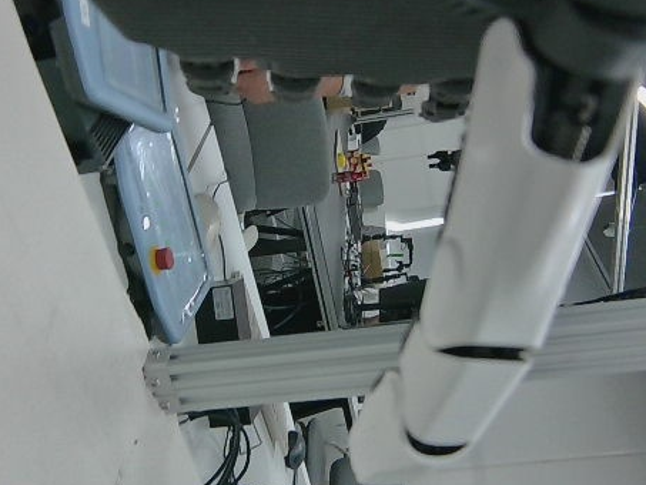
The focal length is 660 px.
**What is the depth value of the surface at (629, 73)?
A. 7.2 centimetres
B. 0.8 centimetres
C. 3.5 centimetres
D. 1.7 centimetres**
A. 7.2 centimetres

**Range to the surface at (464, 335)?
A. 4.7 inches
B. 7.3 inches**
A. 4.7 inches

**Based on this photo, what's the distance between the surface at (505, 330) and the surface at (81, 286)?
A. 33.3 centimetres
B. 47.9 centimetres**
B. 47.9 centimetres

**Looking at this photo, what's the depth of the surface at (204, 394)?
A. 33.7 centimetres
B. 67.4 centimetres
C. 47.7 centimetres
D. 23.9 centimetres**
B. 67.4 centimetres

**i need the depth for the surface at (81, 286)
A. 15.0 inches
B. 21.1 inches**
B. 21.1 inches

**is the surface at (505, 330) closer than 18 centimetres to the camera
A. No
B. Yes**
B. Yes

